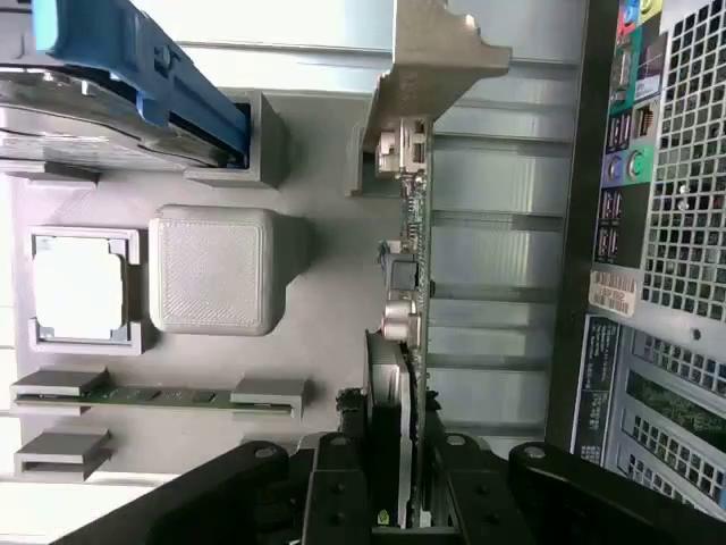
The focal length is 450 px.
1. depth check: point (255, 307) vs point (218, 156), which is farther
Point (218, 156).
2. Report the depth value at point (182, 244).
9.7 cm.
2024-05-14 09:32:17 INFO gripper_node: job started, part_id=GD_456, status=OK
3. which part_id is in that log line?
GD_456
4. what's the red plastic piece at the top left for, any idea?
It's blue, not red; can't tell its purpose
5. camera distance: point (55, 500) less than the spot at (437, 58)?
No.
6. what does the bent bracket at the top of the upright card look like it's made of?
Metal
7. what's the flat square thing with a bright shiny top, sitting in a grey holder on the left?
Looks like a CPU
